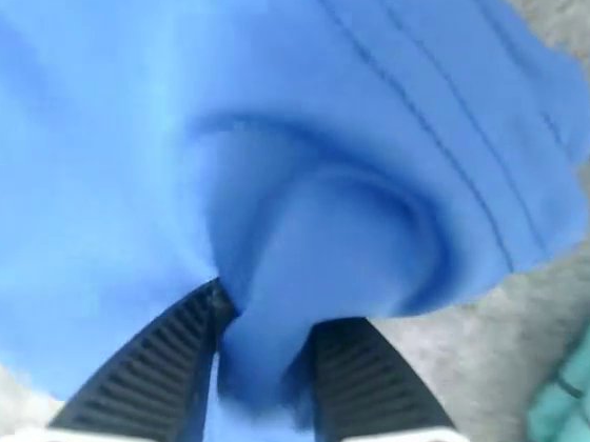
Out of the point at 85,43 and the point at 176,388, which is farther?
the point at 85,43

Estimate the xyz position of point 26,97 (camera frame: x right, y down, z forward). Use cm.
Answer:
(-7.9, -3.7, 13.9)

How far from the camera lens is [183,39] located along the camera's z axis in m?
0.13

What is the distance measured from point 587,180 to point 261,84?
0.10 meters

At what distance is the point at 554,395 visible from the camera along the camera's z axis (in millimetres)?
192

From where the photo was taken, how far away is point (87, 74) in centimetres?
13.5

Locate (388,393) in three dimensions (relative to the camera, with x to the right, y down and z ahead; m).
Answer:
(0.017, 0.032, 0.090)

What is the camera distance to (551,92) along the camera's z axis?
5.07 inches

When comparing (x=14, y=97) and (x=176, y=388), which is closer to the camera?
(x=176, y=388)

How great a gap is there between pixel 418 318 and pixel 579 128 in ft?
0.28

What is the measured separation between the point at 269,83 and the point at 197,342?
69 mm

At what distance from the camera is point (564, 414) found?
188mm

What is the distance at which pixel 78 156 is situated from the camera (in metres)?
0.15

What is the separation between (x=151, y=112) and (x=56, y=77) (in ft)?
0.10

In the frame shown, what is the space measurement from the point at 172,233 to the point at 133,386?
7.1 cm

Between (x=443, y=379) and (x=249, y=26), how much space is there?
15.6 centimetres

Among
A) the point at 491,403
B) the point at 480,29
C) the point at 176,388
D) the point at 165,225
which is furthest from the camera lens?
the point at 491,403

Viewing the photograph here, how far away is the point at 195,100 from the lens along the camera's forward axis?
13.2 cm

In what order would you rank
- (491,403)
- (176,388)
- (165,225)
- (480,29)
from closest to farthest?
(176,388) → (480,29) → (165,225) → (491,403)

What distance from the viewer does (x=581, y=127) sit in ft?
0.44

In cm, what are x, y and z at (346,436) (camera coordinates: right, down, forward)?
(0.9, 3.6, 8.1)

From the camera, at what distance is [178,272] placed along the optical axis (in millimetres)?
161

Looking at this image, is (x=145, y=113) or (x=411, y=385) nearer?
(x=411, y=385)
